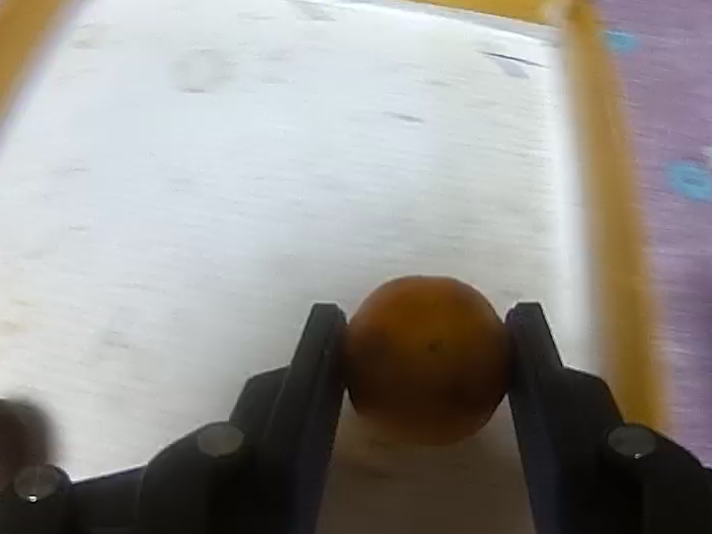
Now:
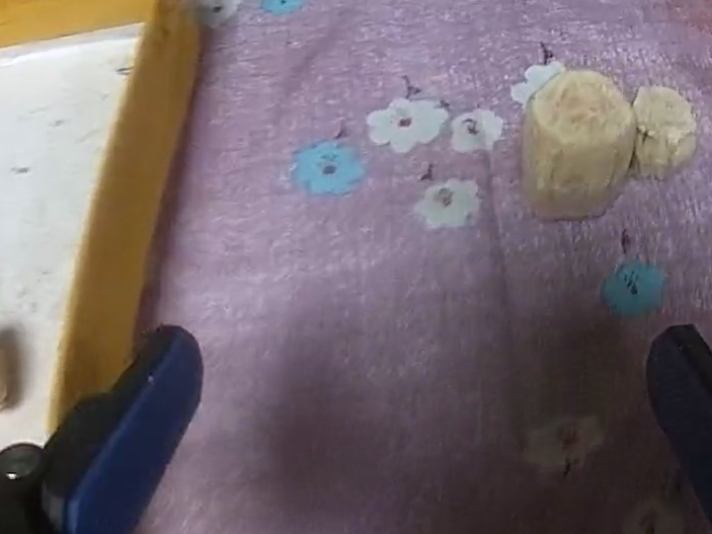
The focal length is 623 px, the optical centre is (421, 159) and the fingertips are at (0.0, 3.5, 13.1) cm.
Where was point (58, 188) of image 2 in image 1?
[461, 147]
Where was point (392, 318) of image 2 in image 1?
out of view
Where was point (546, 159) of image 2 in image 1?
out of view
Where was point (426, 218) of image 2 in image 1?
out of view
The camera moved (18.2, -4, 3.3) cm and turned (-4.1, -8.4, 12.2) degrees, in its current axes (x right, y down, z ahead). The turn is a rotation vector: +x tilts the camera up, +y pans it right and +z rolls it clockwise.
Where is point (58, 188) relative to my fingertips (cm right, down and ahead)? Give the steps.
In image 1: (461, 147)
Lens distortion: too large to triangulate
Depth: about 20.3 cm
Right of the camera: about -13.5 cm
Down from the camera: about 1.1 cm
From the fingertips = (right, down, depth) - fingertips = (-13.5, 1.1, 20.3) - (0.0, 3.5, 13.1) = (-13.5, -2.4, 7.2) cm
Would the fingertips close on that exact spot? no
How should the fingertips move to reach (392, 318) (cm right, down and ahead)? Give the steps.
In image 1: out of view, so can't triangulate
Depth: about 16.9 cm
Right of the camera = (x - centre x) * depth / focal length = (392 - 421) * 16.9 / 623 = -0.8 cm
Down from the camera = (y - centre y) * depth / focal length = (318 - 159) * 16.9 / 623 = 4.3 cm
From the fingertips = (right, down, depth) - fingertips = (-0.8, 4.3, 16.9) - (0.0, 3.5, 13.1) = (-0.8, 0.8, 3.8) cm
Would the fingertips close on that exact spot? no
